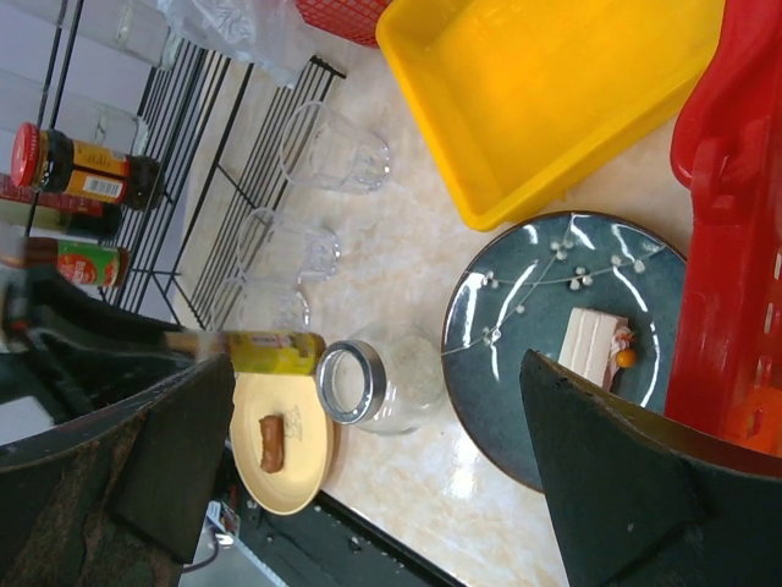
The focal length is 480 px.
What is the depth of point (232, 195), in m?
0.720
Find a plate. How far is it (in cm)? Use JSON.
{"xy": [517, 292], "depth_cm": 39.8}
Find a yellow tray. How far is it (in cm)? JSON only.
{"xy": [528, 92], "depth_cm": 41.2}
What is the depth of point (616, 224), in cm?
33.4
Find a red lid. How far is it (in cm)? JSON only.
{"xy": [26, 143], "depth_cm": 46.2}
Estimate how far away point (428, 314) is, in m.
0.472
